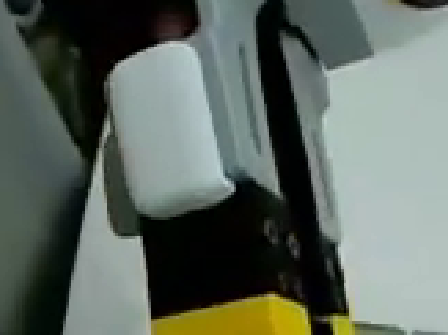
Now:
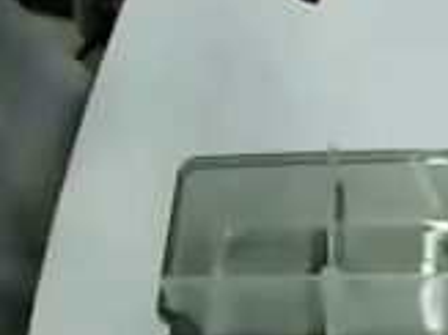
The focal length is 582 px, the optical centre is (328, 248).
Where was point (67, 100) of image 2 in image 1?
[68, 182]
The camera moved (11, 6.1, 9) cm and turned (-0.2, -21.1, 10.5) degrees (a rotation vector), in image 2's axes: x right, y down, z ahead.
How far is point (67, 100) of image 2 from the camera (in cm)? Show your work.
Match in image 1: (68, 182)
Lens distortion: too large to triangulate
Depth by eye ≈ 29.5 cm
